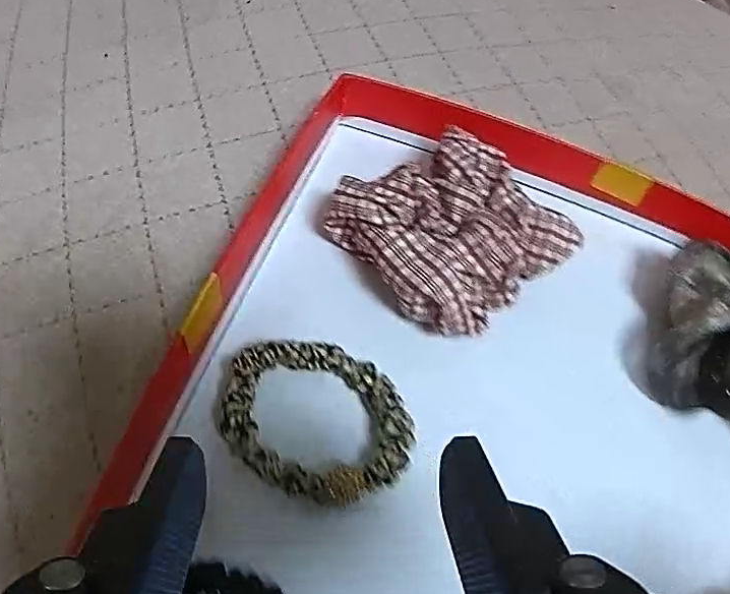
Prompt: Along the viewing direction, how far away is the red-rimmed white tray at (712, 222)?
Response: approx. 26.2 cm

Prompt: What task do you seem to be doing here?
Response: Picking up or sorting hair ties

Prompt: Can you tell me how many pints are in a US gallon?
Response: 8 pints

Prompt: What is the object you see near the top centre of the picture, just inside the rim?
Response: A red and white checked fabric scrunchie

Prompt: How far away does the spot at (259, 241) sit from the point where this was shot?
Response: approx. 23.4 cm

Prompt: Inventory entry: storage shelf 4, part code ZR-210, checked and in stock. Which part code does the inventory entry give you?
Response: The part code is ZR-210.

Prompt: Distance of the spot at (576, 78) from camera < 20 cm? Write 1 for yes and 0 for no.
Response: 0

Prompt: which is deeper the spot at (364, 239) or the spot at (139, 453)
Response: the spot at (364, 239)

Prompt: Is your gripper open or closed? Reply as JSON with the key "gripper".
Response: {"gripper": "open"}

